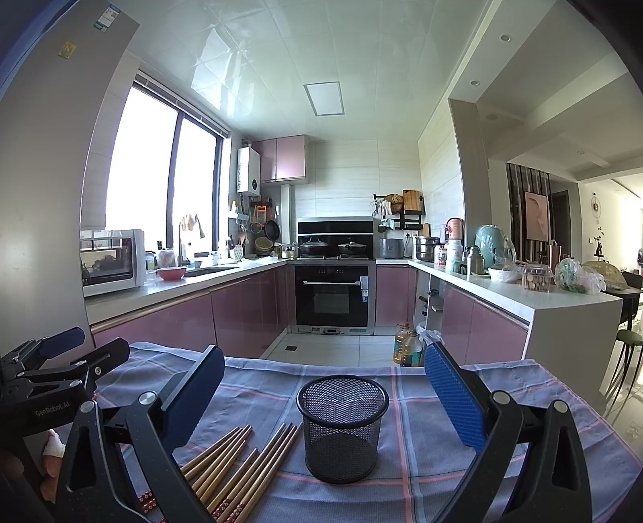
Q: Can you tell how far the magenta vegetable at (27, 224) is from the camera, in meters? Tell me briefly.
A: I can't answer that: there isn't a magenta vegetable in the photo.
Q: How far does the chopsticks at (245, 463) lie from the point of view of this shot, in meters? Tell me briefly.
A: About 0.22 meters.
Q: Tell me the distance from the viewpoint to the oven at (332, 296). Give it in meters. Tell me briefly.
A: I'd estimate 2.56 meters.
